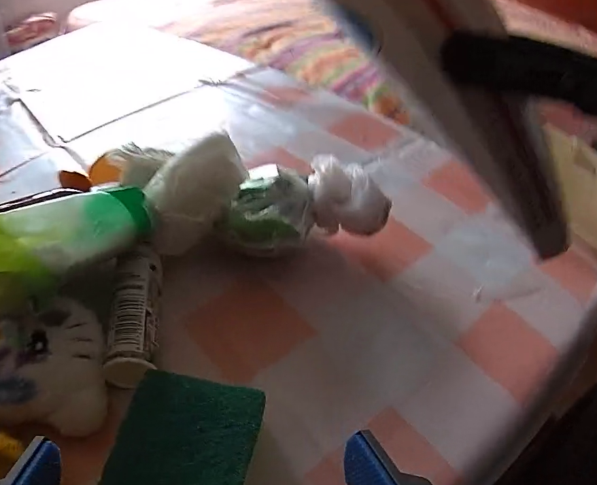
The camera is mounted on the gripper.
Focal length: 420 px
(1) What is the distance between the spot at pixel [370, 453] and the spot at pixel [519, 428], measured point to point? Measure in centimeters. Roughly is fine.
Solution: distance from the spot at pixel [370, 453] to the spot at pixel [519, 428] is roughly 15 centimeters
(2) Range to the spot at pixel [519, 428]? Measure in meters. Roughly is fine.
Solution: From where the picture was taken, the spot at pixel [519, 428] is about 0.19 meters away.
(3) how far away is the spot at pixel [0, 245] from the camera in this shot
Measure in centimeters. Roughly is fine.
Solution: From the viewpoint of this photo, the spot at pixel [0, 245] is 15 centimeters away.
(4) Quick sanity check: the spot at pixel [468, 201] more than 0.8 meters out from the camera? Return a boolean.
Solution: false
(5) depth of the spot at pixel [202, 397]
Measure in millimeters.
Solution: Measured from the camera, the spot at pixel [202, 397] is 166 millimeters away.
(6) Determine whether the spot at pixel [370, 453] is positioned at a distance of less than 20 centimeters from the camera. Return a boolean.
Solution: true
